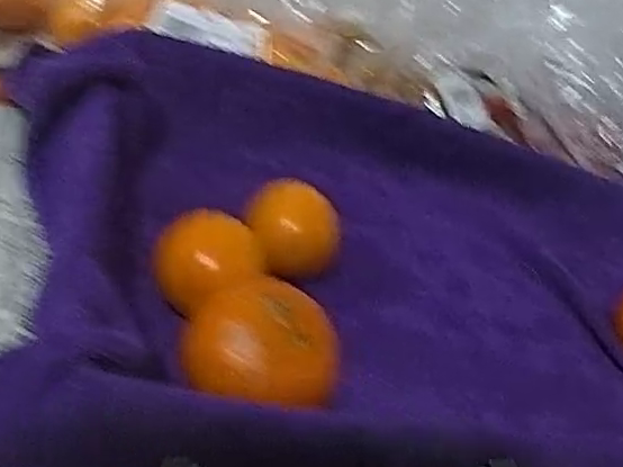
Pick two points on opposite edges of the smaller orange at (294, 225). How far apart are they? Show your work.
Actual size ≈ 3.5 cm
Endpoints: (273, 182), (319, 273)
Apparent size = √((319 − 273)² + (273 − 182)²) = 102 px
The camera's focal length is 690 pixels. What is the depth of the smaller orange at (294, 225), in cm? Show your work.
Depth = focal length × actual size ÷ apparent size = 690 × 3.5 ÷ 102 = 23.7 cm
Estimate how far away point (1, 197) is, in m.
0.218
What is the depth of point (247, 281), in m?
0.182
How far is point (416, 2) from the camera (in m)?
0.402
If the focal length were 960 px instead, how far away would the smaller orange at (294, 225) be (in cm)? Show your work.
Depth = focal length × actual size ÷ apparent size = 960 × 3.5 ÷ 102 = 32.9 cm
